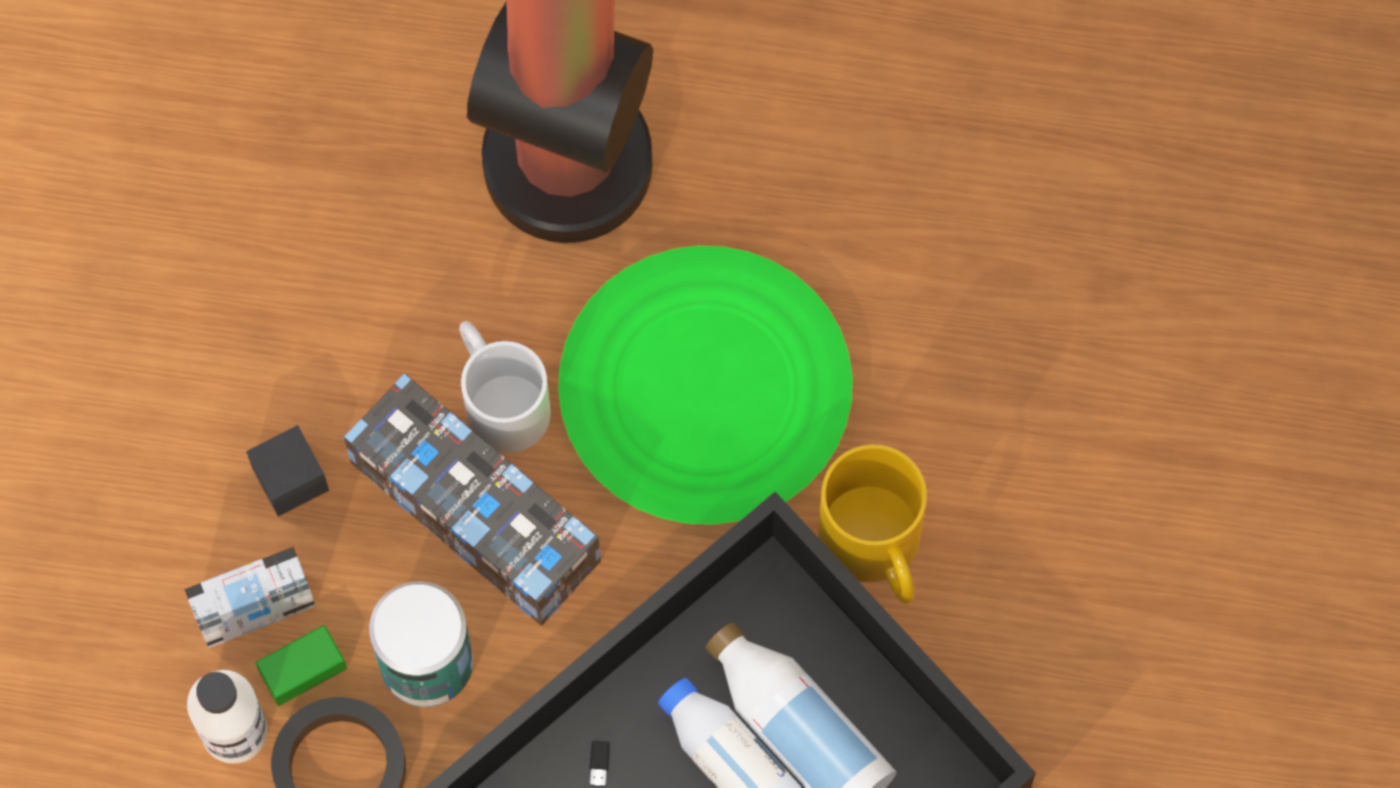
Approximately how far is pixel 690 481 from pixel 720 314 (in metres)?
0.145

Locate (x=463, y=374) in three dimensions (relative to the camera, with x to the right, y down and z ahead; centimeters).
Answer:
(-18.6, -1.5, 322.6)

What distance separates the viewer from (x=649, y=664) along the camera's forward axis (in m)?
3.230

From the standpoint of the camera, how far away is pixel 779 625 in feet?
10.630

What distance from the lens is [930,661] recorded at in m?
3.156

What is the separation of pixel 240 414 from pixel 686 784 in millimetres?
472

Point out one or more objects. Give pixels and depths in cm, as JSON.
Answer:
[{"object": "USB stick", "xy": [599, 762], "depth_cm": 319.6}, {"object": "mug", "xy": [504, 392], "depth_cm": 330.1}]

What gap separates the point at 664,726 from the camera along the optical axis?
10.546 ft

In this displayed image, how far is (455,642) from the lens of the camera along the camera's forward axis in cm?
312.6

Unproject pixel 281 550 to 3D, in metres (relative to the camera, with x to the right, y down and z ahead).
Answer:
(-0.334, 0.125, 3.264)

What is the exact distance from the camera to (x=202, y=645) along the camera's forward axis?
3.240 metres

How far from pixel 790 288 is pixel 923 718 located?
369mm

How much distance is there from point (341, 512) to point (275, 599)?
0.115 meters

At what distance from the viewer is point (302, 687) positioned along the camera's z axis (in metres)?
3.211

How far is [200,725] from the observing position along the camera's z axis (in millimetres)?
3124
